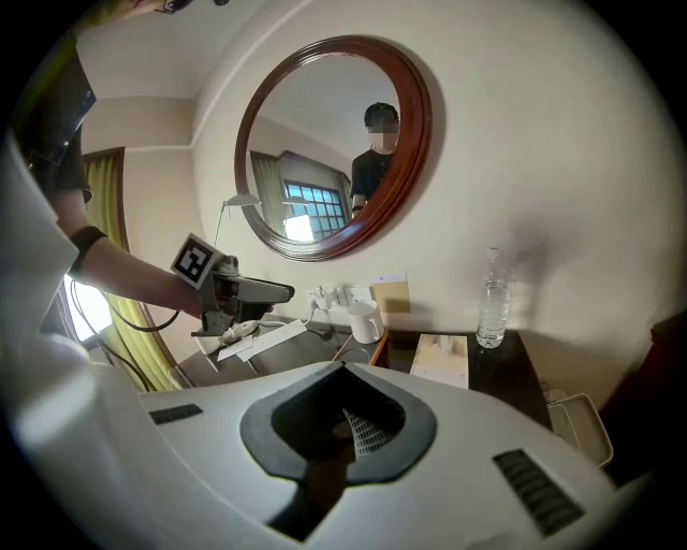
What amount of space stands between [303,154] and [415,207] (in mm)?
380

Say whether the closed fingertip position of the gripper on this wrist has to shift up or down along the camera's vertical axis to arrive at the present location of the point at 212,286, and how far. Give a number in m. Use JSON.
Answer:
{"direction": "up", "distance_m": 0.043}

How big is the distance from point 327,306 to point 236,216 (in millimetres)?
695

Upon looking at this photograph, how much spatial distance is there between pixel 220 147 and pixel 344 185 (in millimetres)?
911

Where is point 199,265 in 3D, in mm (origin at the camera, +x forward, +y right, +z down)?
(184, -210, -19)

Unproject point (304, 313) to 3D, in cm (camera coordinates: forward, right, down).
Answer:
(66.9, -18.0, 14.5)

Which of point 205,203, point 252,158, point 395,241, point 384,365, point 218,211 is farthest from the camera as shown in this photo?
point 205,203

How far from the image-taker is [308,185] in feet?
1.495

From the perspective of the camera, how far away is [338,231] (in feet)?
1.452

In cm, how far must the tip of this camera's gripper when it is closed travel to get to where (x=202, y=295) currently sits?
21.5

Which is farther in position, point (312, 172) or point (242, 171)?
point (242, 171)

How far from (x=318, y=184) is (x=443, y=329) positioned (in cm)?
54.6

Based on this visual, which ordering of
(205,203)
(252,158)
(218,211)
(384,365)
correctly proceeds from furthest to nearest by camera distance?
(205,203) > (218,211) > (252,158) > (384,365)

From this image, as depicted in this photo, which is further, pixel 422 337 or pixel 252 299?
pixel 422 337

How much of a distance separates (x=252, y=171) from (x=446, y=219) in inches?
29.18

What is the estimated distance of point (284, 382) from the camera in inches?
3.19

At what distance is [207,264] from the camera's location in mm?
188

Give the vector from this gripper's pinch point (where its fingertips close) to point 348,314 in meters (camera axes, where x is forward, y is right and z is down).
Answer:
(0.299, 0.011, 0.037)

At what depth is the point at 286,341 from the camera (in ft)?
1.777

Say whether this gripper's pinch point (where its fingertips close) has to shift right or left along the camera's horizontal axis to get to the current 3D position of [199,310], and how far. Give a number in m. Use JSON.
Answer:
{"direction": "left", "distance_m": 0.223}

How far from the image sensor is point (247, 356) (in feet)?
1.596

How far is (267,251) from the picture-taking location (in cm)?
66.9

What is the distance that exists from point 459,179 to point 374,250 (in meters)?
0.266

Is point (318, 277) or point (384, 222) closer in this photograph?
point (384, 222)

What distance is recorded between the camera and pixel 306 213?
0.491 m

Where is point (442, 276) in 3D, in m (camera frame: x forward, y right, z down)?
(0.360, 0.232, -0.006)

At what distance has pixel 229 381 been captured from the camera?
0.369 metres
